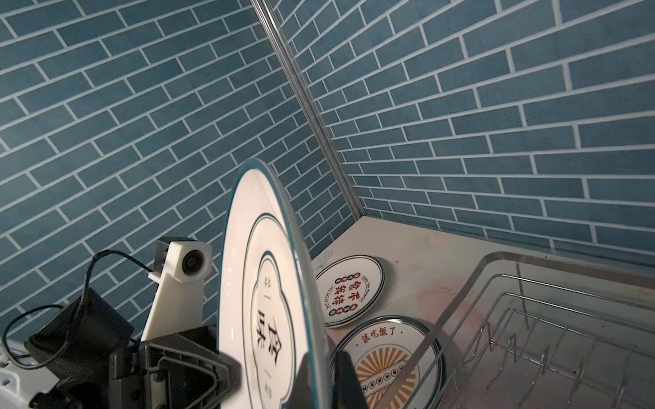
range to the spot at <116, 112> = 653 millimeters.
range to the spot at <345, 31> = 638 millimeters.
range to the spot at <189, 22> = 717 millimeters.
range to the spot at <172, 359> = 204 millimeters.
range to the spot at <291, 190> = 897 millimeters.
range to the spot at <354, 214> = 1014 millimeters.
